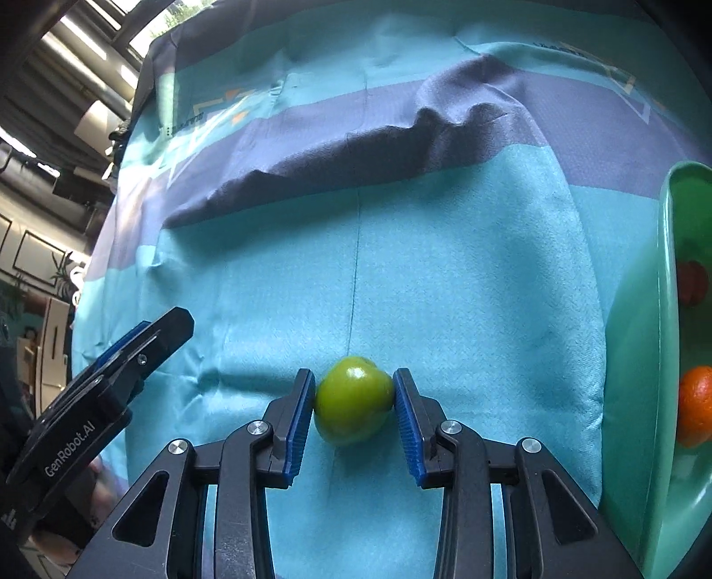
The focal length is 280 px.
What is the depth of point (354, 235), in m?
0.16
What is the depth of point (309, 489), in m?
0.12
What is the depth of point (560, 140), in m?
0.13
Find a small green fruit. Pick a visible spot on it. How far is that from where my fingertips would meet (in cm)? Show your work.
Where the fingertips would meet: at (357, 381), depth: about 12.9 cm
Small green fruit: at (353, 407), depth: about 10.3 cm
Ahead = object depth - fingertip depth = 10.3 - 12.9 = -2.6 cm
Right of the fingertips: about -0.2 cm
Down from the fingertips: about 0.4 cm
Distance = sqrt(ahead^2 + right^2 + down^2) = sqrt((-2.6)^2 + (-0.2)^2 + 0.4^2) = 2.6 cm
